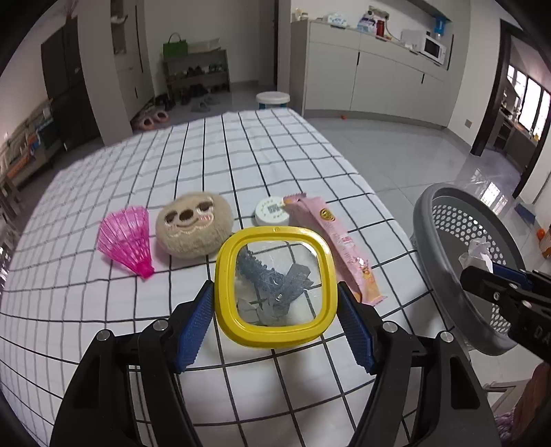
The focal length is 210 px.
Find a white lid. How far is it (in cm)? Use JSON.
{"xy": [268, 213], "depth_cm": 21.1}
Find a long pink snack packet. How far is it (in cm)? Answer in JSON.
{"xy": [309, 213], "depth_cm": 19.0}
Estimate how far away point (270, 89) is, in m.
2.204
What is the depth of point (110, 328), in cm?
13.5
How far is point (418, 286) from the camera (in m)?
0.164
